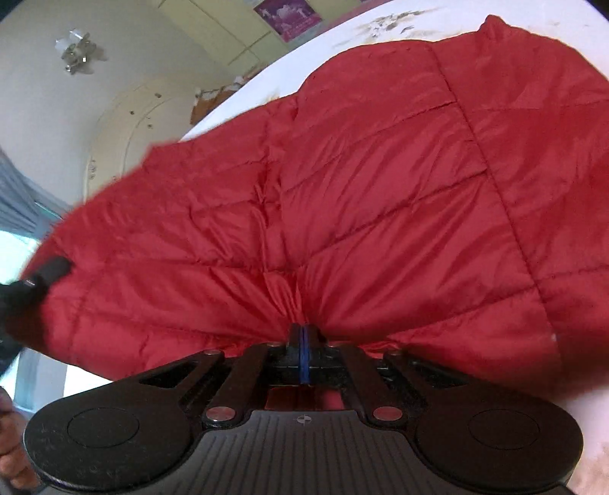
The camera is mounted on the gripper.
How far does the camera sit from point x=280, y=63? Around 0.50 m.
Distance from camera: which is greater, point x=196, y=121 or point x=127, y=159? Point x=196, y=121.
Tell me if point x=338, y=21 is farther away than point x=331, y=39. Yes.
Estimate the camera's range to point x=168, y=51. Around 1.57 m.
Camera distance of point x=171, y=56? Around 1.59 m.
